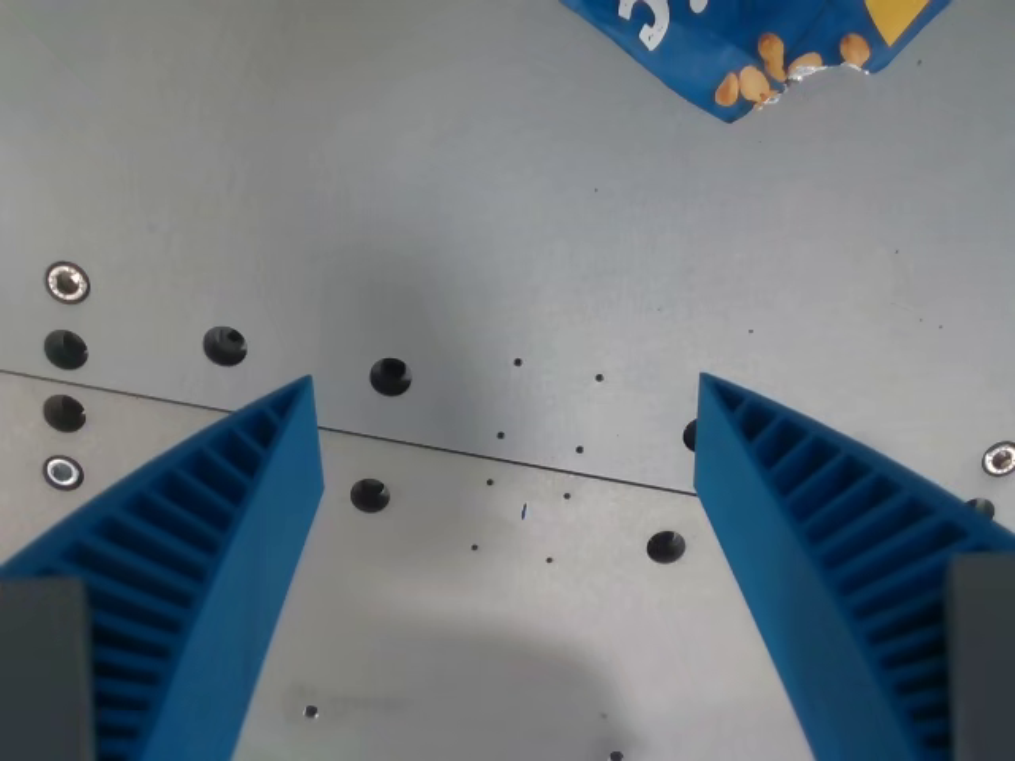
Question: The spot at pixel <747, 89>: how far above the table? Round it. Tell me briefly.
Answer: It's 3 cm up.

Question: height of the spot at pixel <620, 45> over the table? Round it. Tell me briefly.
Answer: Its height is 2 cm.

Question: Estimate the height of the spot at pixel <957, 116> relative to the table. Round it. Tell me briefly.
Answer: Its height is 0 cm.

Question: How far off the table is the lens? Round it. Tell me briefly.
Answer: It's 37 cm up.

